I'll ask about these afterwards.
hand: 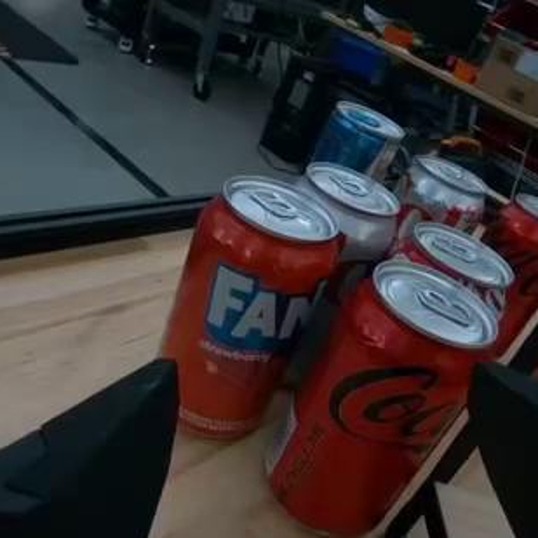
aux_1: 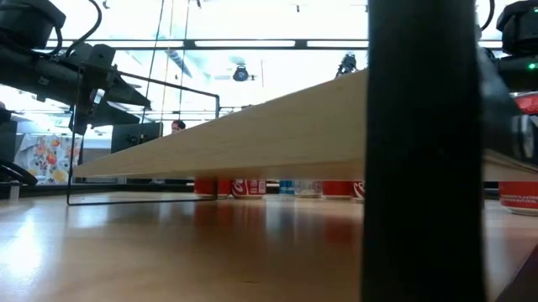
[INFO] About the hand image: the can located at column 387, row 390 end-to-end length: 129 mm
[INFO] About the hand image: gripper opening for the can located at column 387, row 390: 61 mm
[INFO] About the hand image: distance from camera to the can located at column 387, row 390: 219 mm
